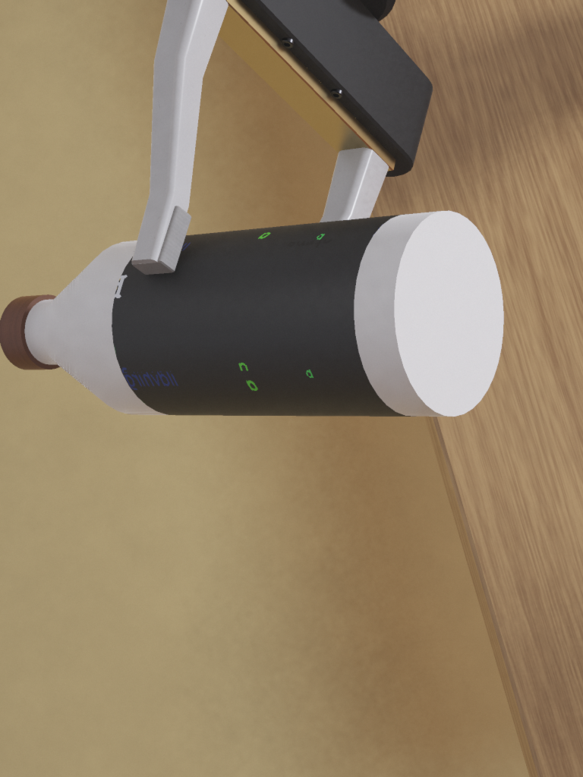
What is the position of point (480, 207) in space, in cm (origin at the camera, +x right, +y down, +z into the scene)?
(10.7, -10.2, 82.7)

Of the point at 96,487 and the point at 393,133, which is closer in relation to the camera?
the point at 393,133

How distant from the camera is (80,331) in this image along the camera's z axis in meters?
0.53

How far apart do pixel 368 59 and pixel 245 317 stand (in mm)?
157

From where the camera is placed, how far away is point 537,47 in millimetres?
857

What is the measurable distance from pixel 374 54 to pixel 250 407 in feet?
0.56

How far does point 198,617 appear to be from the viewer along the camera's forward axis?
1.65 metres

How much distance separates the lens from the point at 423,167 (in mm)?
835

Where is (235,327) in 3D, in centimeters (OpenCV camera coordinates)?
(-1.8, -2.0, 48.4)

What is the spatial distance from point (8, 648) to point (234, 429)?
1.171 ft

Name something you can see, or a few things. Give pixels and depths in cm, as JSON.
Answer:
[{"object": "bottle", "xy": [280, 322], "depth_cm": 47.2}]

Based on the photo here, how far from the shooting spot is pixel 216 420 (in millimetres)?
1720

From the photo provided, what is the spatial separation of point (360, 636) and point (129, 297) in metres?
1.18

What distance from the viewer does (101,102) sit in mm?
1842

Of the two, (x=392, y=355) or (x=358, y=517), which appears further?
(x=358, y=517)

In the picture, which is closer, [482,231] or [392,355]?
[392,355]

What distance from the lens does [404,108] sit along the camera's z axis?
605 millimetres

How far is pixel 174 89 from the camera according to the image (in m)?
0.51
